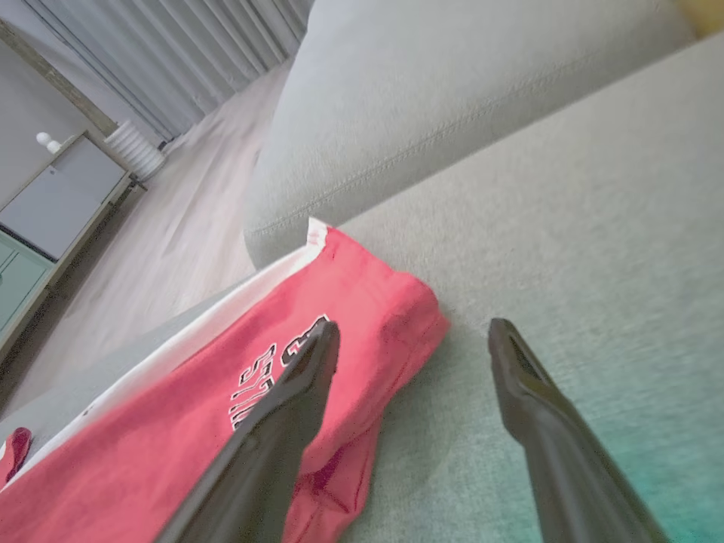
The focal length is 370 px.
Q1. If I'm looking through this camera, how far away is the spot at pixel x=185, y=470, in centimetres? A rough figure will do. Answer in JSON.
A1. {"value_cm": 16}

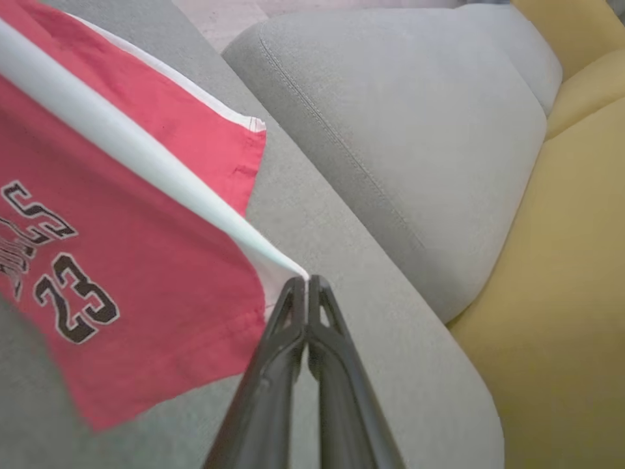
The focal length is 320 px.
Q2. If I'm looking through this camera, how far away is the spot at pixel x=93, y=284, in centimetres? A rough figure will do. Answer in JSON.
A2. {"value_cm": 13}

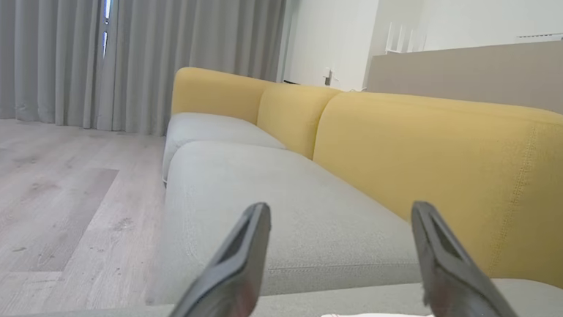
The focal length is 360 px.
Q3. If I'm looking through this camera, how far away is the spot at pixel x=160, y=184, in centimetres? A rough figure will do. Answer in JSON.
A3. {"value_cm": 201}

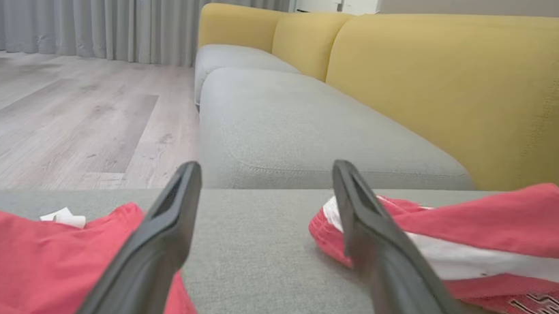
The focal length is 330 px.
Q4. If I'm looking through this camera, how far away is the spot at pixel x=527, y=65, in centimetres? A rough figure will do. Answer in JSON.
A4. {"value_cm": 69}

